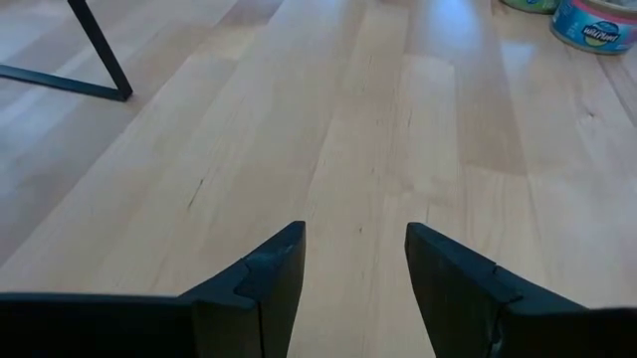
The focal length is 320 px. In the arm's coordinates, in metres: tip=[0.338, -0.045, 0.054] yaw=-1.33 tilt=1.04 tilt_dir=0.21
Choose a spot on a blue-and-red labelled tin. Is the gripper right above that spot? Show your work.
Blue-and-red labelled tin: at (593, 25)
Where the gripper would land: (334, 302)
Gap right in the picture ~ 0.244 m
Gap up in the picture ~ 0.248 m
Picture right, in the arm's axes = (cos(yaw), sin(yaw)) = (cos(-1.33), sin(-1.33)) = (0.238, -0.971)
Picture up, in the arm's axes = (-sin(yaw), cos(yaw)) = (0.971, 0.238)
Move = gap right * picture right + gap up * picture up = 0.244 * (0.238, -0.971) + 0.248 * (0.971, 0.238) = (0.299, -0.178) m
Target = tip + move = (0.338, -0.045) + (0.299, -0.178) = (0.637, -0.223) m
Length of the move = sqrt(0.299**2 + (-0.178)**2) = 0.348 m
Lined up (within 0.02 m)? 0.348 >= 0.02, so no
